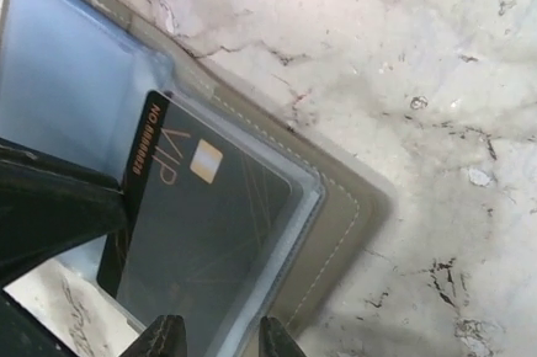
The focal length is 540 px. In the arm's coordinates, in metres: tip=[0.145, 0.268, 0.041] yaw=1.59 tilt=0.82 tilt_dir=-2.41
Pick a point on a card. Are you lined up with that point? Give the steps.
Card: at (207, 238)
Where the gripper would land if it went straight down: (271, 298)
Error right in the image ≈ -0.022 m
Error up in the image ≈ 0.017 m
Image right, in the arm's axes = (cos(yaw), sin(yaw)) = (cos(1.59), sin(1.59)) = (-0.019, 1.000)
Image up, in the arm's axes = (-sin(yaw), cos(yaw)) = (-1.000, -0.019)
Move = error right × image right + error up × image up = -0.022 × (-0.019, 1.000) + 0.017 × (-1.000, -0.019) = (-0.017, -0.022) m
Target = tip + move = (0.145, 0.268) + (-0.017, -0.022) = (0.128, 0.246) m
Length of the move = √((-0.017)² + (-0.022)²) = 0.028 m
Lined up (within 0.02 m)? 0.028 ≥ 0.02, so no
